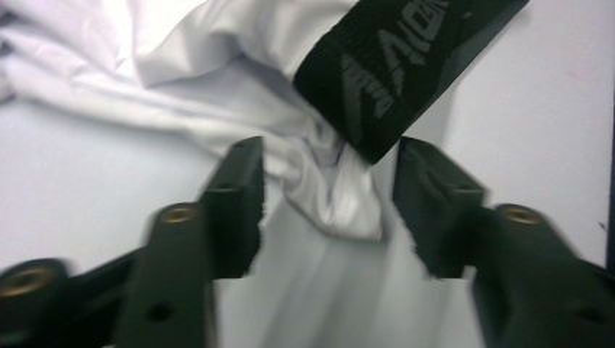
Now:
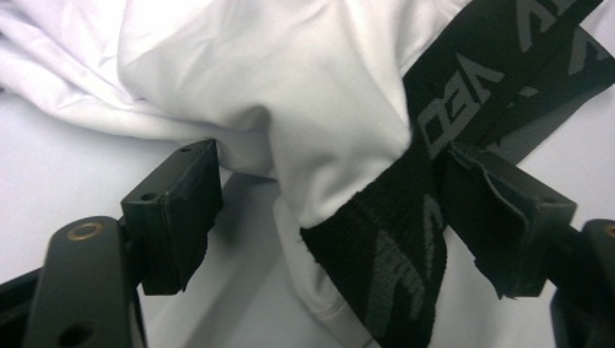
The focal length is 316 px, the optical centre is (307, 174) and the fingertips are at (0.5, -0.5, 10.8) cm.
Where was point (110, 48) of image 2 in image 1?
[124, 50]
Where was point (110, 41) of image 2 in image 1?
[124, 45]
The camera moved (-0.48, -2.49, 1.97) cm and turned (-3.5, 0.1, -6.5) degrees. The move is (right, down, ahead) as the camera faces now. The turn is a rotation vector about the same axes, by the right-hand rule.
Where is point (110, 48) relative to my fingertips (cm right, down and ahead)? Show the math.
Match in image 1: (124, 50)
Lens distortion: small
Corrected for the turn = (124, 50) rotated by (3.5, -0.1, 6.5) degrees = (135, 6)
Disparity in y = 6 - 48 = -42 px
Pixels from centre = 6 - 174 = -168 px
Depth = (focal length * move down - pixels from centre * move ahead) / disparity = (316 * (-2.49) - (-168) * 1.97) / (-42) = (-786.84 - (-330.96)) / (-42) = -455.88 / (-42) = 10.9 cm
Right of the camera = (x - centre x) * depth / focal length = (110 - 307) * 10.9 / 316 = -6.8 cm
Down from the camera = (y - centre y) * depth / focal length = (48 - 174) * 10.9 / 316 = -4.3 cm
From the fingertips = (right, down, depth) - fingertips = (-6.8, -4.3, 10.9) - (0.5, -0.5, 10.8) = (-7.3, -3.8, 0.1) cm
Is that point where the fingertips would close? no
